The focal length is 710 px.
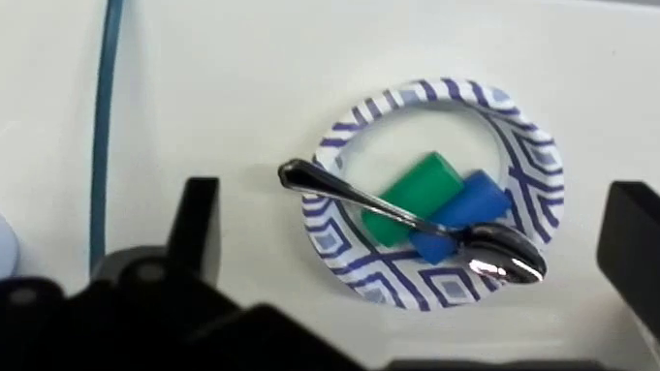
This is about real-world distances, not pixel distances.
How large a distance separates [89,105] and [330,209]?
0.512 ft

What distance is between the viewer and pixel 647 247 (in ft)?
0.48

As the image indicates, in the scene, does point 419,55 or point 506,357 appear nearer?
point 419,55

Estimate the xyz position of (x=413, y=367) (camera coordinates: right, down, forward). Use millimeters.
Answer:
(11, 24, 98)

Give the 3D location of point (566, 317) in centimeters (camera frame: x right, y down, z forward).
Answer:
(16.0, 8.9, 50.8)

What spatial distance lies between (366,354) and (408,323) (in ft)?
0.12

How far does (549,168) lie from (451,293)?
0.10 m

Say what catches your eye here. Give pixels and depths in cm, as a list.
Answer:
- blue-patterned paper bowl [337, 256]: 43.1 cm
- green block [421, 192]: 42.8 cm
- blue block [473, 204]: 43.2 cm
- shiny metal spoon [371, 201]: 41.1 cm

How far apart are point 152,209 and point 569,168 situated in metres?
0.26

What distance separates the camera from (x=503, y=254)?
0.43 m

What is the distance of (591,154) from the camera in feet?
1.49

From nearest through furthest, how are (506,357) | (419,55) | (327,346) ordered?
(327,346), (419,55), (506,357)

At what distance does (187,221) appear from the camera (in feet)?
0.44

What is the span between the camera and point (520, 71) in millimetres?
423

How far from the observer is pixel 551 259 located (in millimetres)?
486

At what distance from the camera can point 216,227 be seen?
144mm

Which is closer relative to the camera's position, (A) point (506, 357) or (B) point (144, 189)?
(B) point (144, 189)

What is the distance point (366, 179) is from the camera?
1.465 feet
